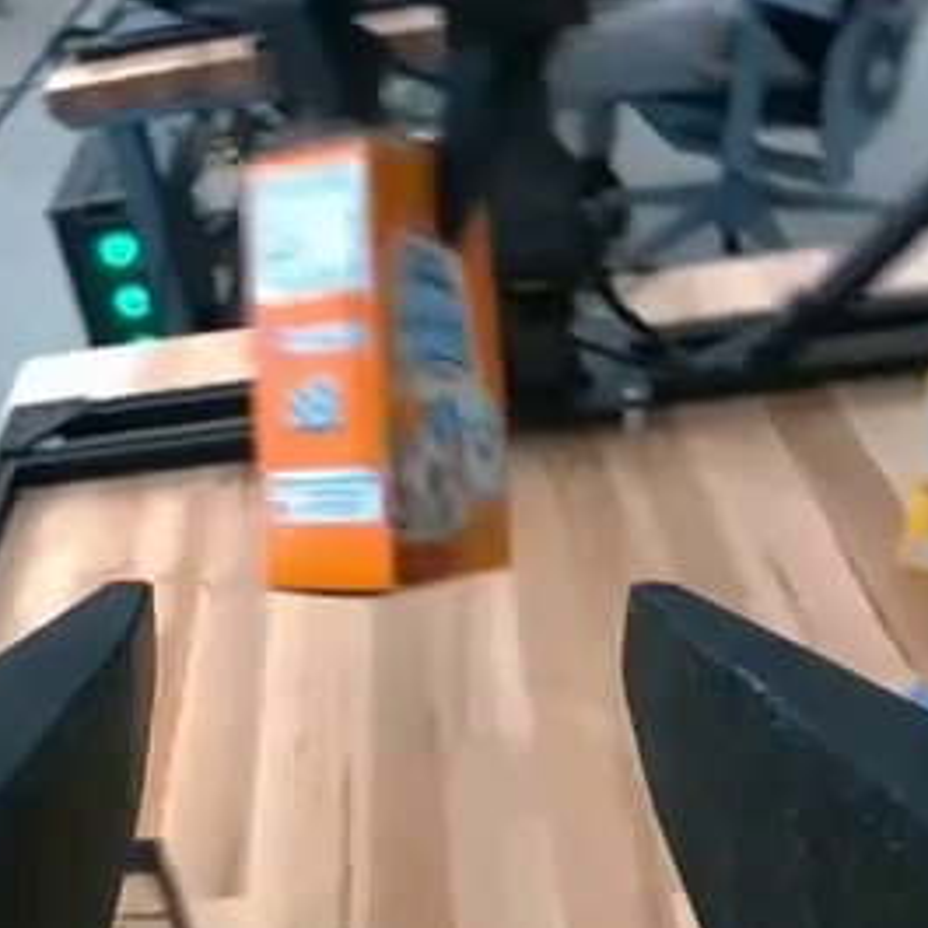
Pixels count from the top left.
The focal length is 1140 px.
Input: Length of the orange box seen at (369, 295) (longest side)?
a) 118 mm b) 57 mm c) 14 mm d) 28 mm
Output: a
Input: How far is the orange box seen at (369, 295) from me, looking through this camera?
a) 150 mm b) 296 mm c) 76 mm d) 582 mm
Output: b
